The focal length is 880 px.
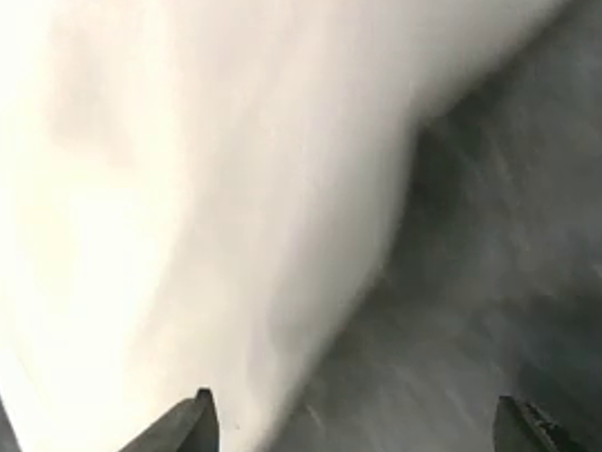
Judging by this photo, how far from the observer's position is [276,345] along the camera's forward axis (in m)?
0.188

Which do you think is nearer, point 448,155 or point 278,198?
point 448,155

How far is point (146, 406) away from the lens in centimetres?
22.1

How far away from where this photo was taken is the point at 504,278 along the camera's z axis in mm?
146

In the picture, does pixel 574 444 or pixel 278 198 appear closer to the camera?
pixel 574 444

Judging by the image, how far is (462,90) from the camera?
149mm

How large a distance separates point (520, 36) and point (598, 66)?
0.048ft

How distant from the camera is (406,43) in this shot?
151 millimetres

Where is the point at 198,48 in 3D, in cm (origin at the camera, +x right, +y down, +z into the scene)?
(-2.2, -3.8, 19.3)

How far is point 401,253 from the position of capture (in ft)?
0.535

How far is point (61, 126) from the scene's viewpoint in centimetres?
23.4

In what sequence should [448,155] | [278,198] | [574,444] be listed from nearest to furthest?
[574,444] → [448,155] → [278,198]

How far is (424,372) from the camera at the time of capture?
0.533 feet

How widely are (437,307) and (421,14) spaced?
0.168 ft

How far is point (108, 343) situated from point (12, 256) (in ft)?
0.143

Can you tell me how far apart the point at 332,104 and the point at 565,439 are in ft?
0.250

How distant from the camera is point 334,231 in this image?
0.170 metres

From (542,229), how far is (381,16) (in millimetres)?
46

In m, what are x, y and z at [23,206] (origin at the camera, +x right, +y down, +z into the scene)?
(-0.076, -0.005, 0.248)

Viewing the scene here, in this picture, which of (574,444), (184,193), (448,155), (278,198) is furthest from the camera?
(184,193)

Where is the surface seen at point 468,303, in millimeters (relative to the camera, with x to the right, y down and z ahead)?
(30, 14, 152)

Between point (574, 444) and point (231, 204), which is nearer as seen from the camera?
point (574, 444)

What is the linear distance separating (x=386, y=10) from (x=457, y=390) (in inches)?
2.69
